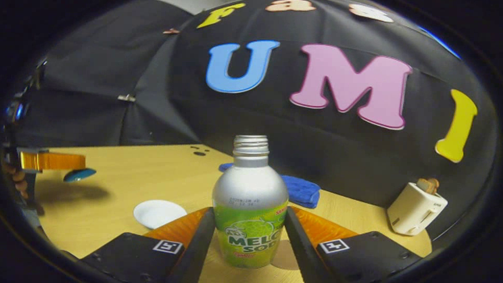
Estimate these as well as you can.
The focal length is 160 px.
Is the bottle wider than 120 mm across? Reply YES or NO.
Answer: NO
Is the bottle supposed to come closer to the camera or go farther from the camera to get to the blue towel near (x=303, y=188)?
Answer: farther
